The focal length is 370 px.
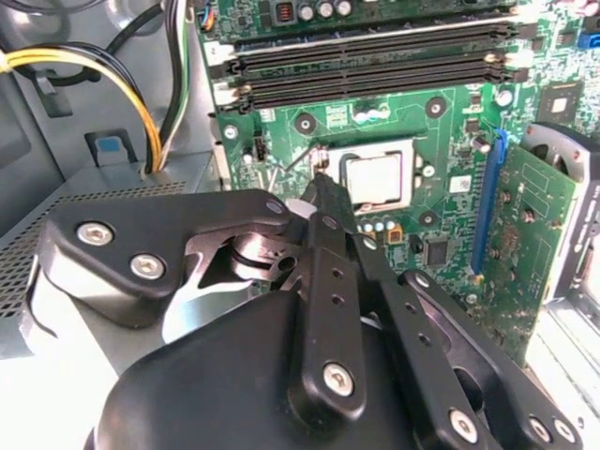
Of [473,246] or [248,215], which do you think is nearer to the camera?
[248,215]

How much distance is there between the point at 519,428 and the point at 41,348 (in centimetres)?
10.4

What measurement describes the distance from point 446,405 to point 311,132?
0.172 metres

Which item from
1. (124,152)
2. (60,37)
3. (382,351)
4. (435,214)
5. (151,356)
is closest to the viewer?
(151,356)

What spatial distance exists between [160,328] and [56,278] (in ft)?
0.071

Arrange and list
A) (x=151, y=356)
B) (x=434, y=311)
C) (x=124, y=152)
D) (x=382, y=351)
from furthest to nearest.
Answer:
(x=124, y=152)
(x=434, y=311)
(x=382, y=351)
(x=151, y=356)

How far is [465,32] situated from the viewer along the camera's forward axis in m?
0.185

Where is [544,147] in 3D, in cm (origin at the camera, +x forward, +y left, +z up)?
(18.8, -12.5, 3.8)

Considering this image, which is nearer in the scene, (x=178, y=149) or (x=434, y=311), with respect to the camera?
(x=434, y=311)

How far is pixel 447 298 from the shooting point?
11.9 cm

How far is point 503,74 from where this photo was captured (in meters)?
0.189

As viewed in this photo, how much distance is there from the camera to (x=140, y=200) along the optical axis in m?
0.088

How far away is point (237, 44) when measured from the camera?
179 mm

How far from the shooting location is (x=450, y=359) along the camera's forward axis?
10.6 centimetres

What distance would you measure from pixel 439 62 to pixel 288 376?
0.184 m

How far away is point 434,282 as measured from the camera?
12.5 centimetres

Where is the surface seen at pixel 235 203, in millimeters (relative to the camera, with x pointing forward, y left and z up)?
(107, 18, 5)

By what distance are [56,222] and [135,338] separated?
0.087ft

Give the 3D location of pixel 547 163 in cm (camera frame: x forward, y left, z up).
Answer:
(18.2, -12.3, 2.9)

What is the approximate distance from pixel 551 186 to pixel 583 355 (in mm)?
149

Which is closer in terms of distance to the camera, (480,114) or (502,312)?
(480,114)

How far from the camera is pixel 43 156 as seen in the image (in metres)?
0.223

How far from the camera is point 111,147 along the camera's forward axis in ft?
0.741
